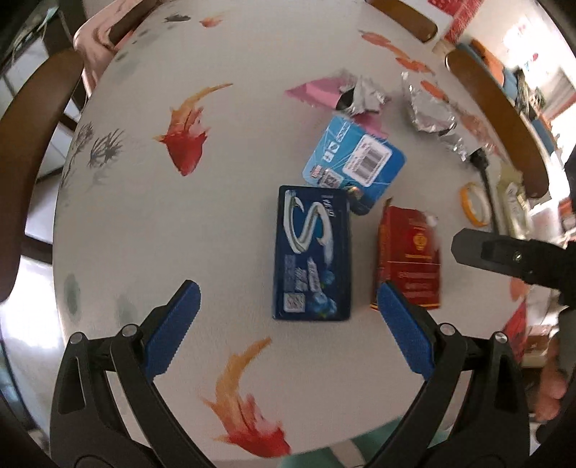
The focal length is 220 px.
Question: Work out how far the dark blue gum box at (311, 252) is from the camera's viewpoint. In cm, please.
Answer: 13.6 cm

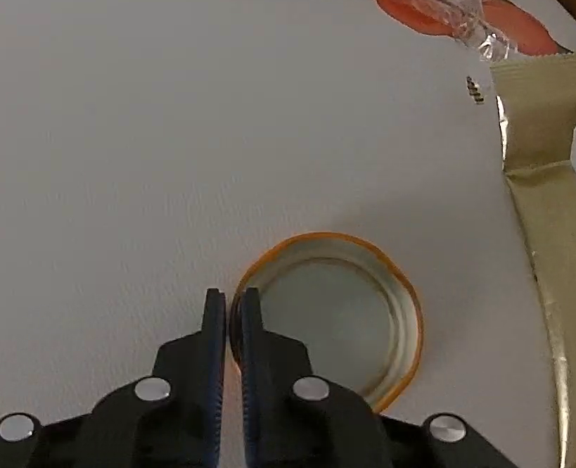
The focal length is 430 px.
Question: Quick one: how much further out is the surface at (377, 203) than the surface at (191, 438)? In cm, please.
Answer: 8.3 cm

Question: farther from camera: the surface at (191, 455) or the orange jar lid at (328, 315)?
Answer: the orange jar lid at (328, 315)

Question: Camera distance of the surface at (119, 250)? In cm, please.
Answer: 12.8 cm

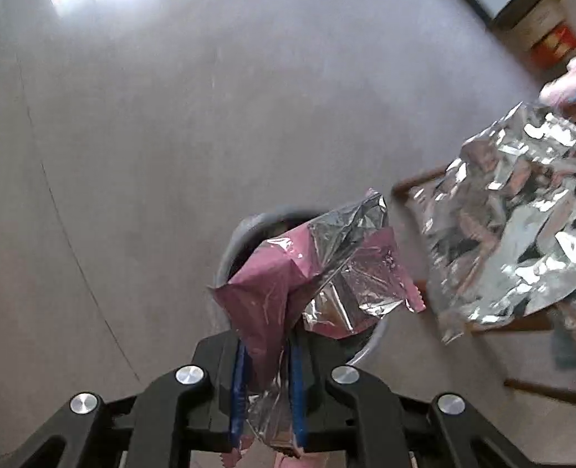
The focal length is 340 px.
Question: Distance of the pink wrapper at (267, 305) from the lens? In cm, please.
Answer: 9.2 cm

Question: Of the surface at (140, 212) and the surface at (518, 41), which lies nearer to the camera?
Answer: the surface at (140, 212)

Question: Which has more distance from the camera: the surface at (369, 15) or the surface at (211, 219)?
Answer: the surface at (369, 15)

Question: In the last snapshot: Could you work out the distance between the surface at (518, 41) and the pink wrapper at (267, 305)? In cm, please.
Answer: 149.8 cm

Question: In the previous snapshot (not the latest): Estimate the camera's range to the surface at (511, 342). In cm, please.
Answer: 14.2 cm

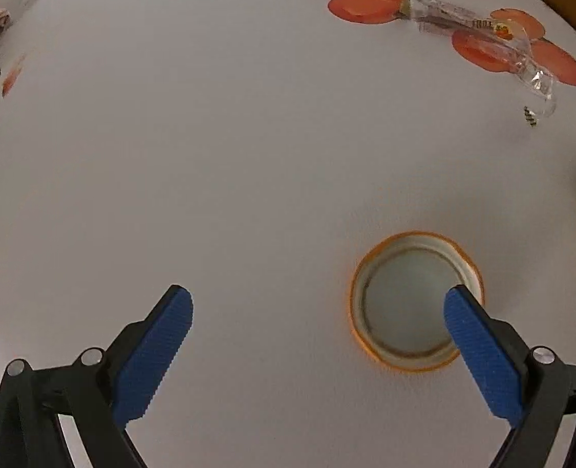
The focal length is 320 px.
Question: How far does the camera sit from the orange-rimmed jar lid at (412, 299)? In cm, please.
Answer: 12.6 cm

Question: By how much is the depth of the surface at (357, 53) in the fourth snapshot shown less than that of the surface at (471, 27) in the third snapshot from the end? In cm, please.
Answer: 3.6 cm

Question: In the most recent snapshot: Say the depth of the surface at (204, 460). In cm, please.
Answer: 11.5 cm

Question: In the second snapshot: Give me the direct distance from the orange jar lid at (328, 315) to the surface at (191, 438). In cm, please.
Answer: 7.1 cm

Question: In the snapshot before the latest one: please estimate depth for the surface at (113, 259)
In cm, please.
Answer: 60.1 cm

